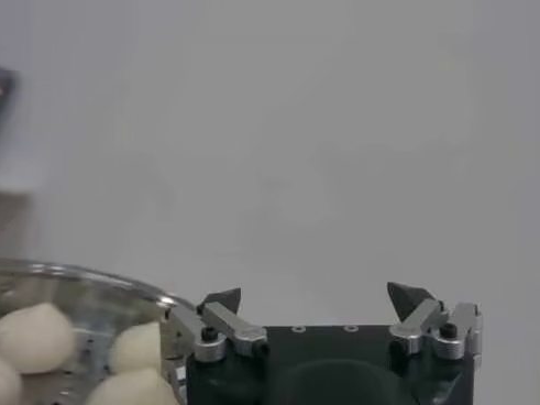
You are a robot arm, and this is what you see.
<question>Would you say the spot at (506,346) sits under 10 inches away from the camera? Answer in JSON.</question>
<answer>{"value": false}</answer>
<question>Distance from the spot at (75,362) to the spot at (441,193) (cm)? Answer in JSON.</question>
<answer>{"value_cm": 51.0}</answer>
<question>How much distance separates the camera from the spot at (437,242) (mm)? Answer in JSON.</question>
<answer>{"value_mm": 511}</answer>
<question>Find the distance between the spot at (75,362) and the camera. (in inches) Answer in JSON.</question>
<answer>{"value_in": 15.4}</answer>
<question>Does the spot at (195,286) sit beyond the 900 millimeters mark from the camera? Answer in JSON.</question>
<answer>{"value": false}</answer>
